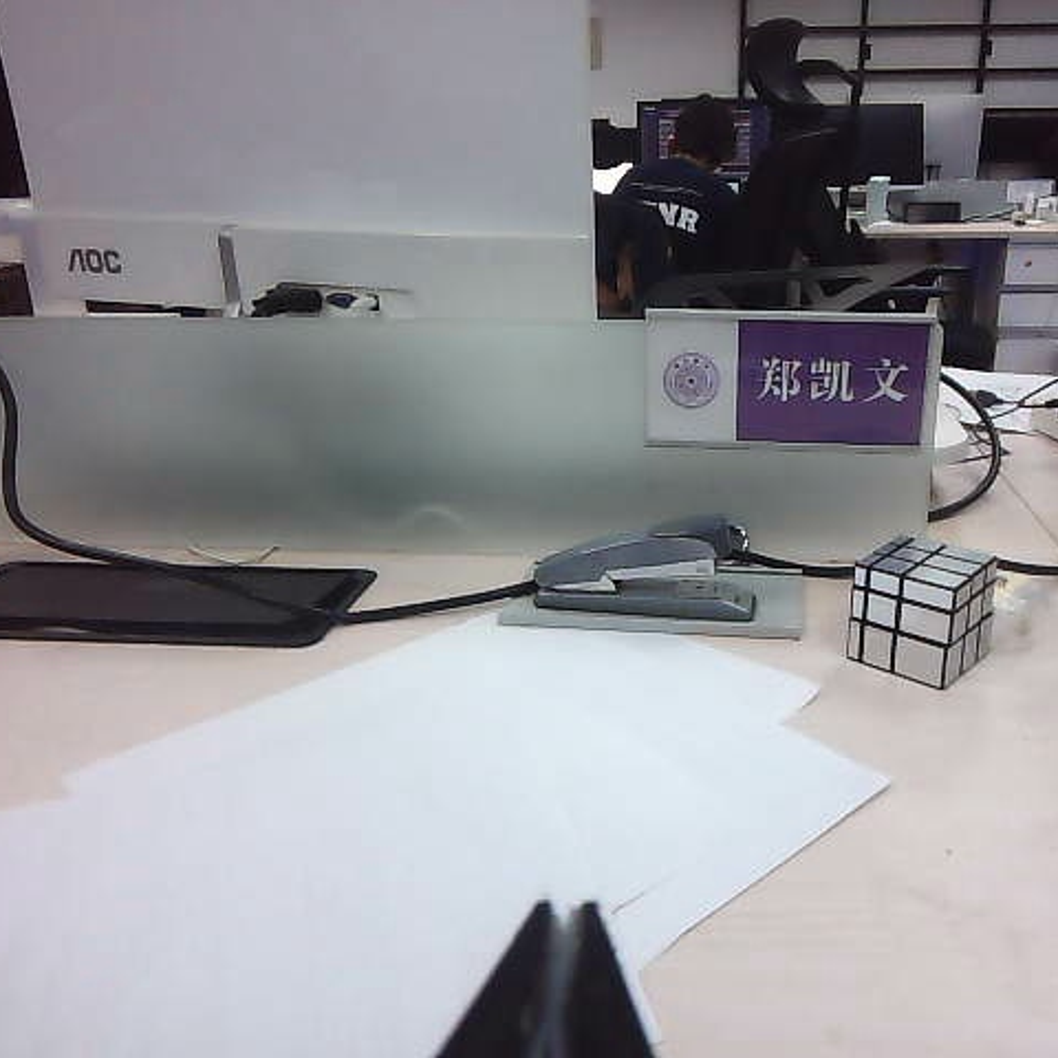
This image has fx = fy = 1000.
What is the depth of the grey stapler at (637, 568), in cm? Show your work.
True size ≈ 10.9 cm
Edges: (536, 568), (715, 568)
Size in the image = 715 − 536 = 179 px
Distance = focal length × true size ÷ size in the image = 1000 × 10.9 ÷ 179 = 60.9 cm
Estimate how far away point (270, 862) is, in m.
0.399
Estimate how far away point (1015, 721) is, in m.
0.495
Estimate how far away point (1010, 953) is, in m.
0.351
